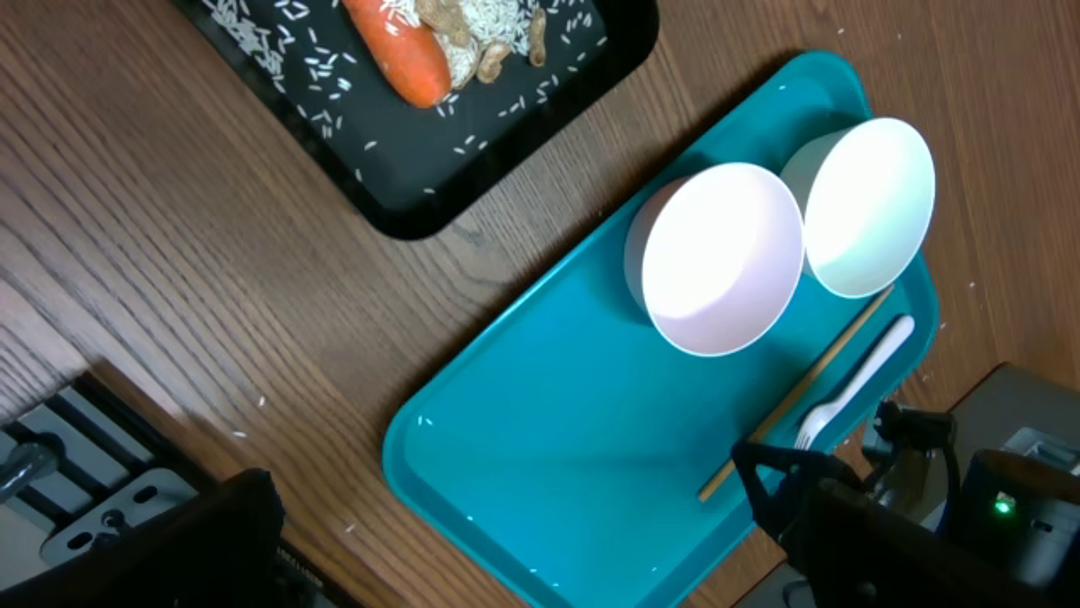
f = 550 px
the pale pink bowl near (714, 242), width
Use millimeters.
Close to 114 millimeters.
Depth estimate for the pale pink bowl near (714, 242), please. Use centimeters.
Around 36.8 centimeters.
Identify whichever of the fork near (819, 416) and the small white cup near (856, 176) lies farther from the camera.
The fork is farther.
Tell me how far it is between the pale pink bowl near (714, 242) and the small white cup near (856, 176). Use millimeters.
They're about 121 millimeters apart.
